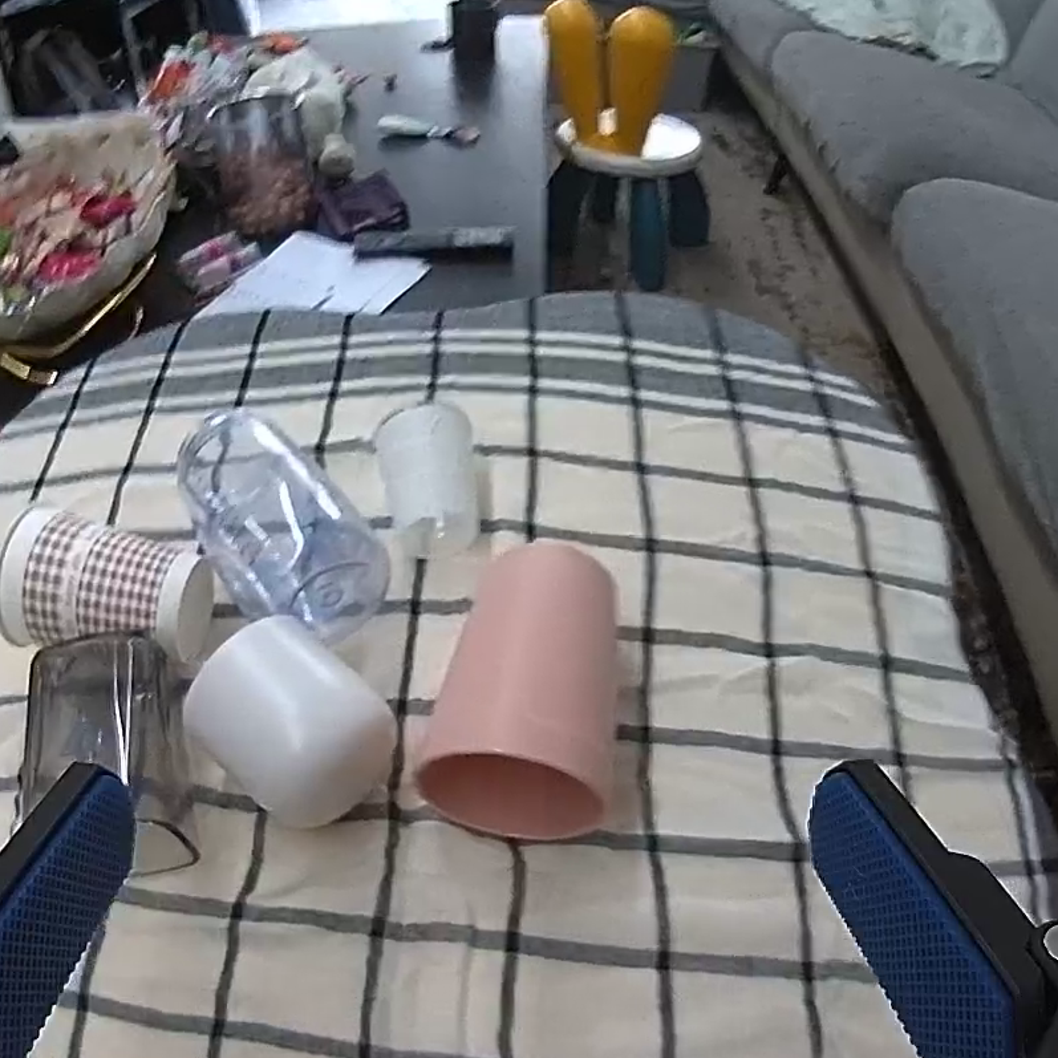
Operator: With the paper cup at (72, 578) as the reference, is the white cup at (278, 710) to its left or right in the image?
Robot: right
Operator: Compared with 0.09 meters, is the pink cup at (543, 632) narrower?
Robot: yes
Operator: When the white cup at (278, 710) is moved to the pink cup at (543, 632), does it go right or left in the photo?
Robot: right
Operator: Quick check: is the white cup at (278, 710) less than 0.038 meters wide?
Robot: no
